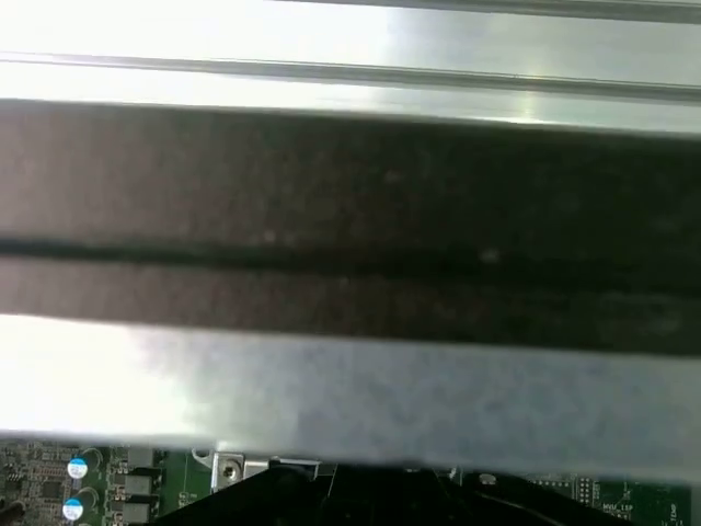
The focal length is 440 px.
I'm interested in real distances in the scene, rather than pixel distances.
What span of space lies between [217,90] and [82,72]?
0.199 ft

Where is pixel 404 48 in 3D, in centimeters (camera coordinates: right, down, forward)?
(2.6, -10.2, 20.1)

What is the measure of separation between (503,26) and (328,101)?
0.292 feet

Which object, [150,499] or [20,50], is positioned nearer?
[150,499]

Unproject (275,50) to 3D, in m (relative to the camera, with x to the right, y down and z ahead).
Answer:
(-0.034, -0.100, 0.198)

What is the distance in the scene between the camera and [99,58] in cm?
19.5

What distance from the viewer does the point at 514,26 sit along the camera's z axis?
0.20m

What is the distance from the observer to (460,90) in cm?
19.9

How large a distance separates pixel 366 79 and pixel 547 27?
0.288 ft

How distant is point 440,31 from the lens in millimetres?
201

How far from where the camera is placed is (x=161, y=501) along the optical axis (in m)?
0.17

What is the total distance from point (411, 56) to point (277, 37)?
6.2cm

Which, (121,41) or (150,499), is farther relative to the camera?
(121,41)

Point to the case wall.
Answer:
[351, 219]

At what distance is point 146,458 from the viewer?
0.536 feet

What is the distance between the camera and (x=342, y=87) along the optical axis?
0.20 m

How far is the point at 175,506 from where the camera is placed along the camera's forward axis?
16.9 cm
